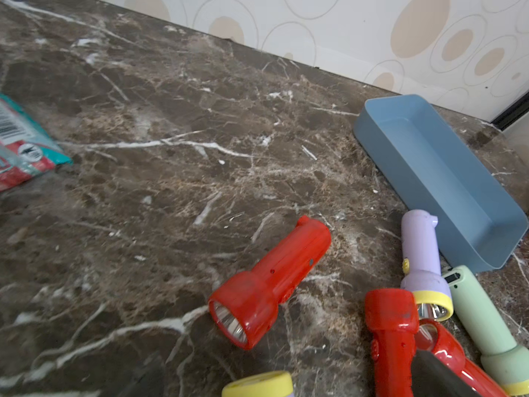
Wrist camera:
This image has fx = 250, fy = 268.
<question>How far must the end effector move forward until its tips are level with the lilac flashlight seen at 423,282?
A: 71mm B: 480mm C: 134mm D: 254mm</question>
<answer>C</answer>
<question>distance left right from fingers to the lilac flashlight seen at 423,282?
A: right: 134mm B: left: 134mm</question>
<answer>A</answer>
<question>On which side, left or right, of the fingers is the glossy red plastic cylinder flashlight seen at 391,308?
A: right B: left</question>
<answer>A</answer>
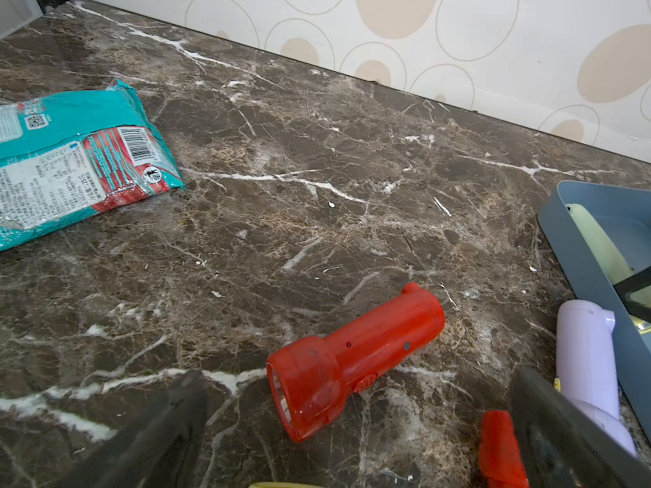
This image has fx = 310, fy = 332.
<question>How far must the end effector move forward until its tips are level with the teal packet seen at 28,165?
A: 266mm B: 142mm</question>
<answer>B</answer>
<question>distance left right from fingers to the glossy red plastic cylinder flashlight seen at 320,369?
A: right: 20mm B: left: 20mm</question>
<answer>B</answer>
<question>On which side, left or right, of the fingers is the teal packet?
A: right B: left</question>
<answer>B</answer>
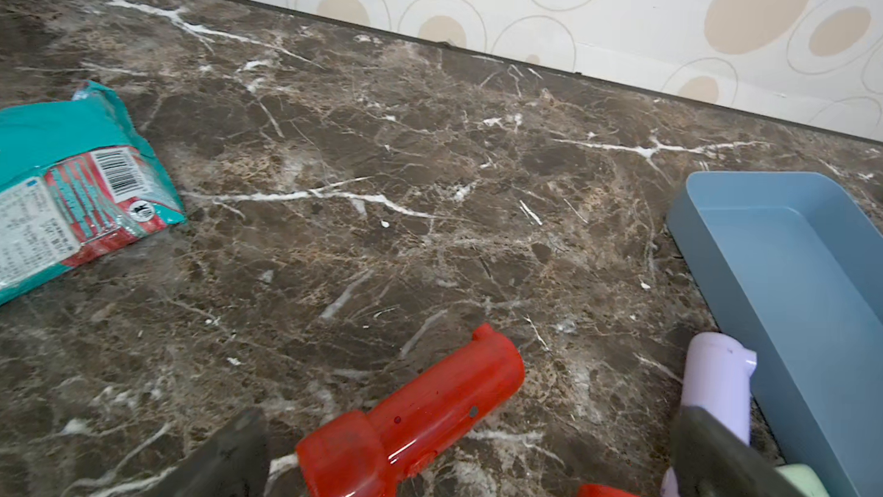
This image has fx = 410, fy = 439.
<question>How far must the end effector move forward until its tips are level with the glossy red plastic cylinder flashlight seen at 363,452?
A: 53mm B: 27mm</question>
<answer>A</answer>
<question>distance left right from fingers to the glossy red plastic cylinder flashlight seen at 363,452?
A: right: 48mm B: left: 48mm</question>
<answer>B</answer>
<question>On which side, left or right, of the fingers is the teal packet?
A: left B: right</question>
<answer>A</answer>
